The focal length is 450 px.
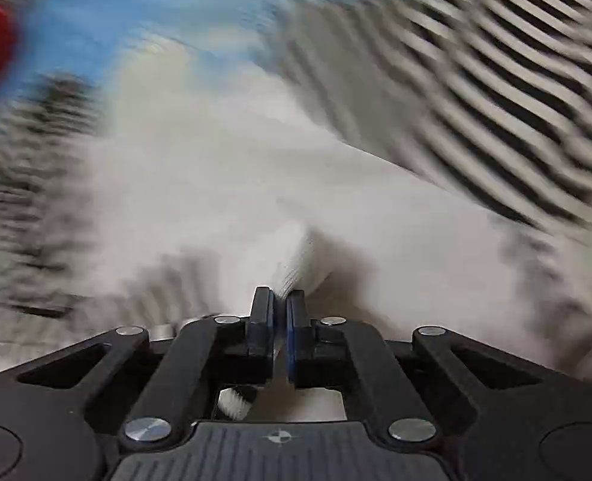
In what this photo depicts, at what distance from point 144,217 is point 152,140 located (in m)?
0.083

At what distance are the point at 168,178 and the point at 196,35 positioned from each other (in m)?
0.163

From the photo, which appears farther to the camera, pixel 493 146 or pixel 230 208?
pixel 230 208

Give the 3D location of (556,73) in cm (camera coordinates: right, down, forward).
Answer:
(15.0, -9.1, 20.9)

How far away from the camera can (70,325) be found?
0.940ft

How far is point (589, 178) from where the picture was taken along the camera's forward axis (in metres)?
0.188

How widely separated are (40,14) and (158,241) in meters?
0.649

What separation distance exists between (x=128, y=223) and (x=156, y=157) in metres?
0.053

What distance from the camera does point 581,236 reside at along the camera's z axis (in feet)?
0.599

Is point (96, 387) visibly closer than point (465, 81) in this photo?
Yes

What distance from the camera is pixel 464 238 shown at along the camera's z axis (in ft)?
0.684

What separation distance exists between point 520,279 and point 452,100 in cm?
10.9

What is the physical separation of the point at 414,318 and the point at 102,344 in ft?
0.510

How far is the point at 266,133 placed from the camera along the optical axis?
27.9 cm

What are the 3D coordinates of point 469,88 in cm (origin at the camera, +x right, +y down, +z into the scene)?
(10.0, -8.5, 23.2)

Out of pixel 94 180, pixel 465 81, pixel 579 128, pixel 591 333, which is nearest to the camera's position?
pixel 591 333

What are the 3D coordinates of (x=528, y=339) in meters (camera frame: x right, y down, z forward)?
(0.104, 0.047, 0.179)

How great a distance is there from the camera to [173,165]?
0.300m

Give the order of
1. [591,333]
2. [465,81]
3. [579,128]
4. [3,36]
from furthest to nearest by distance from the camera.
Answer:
[3,36] → [465,81] → [579,128] → [591,333]

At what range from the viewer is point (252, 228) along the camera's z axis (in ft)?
0.818

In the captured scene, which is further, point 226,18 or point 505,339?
point 226,18

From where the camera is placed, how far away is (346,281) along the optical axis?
213 millimetres

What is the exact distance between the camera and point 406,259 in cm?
21.7
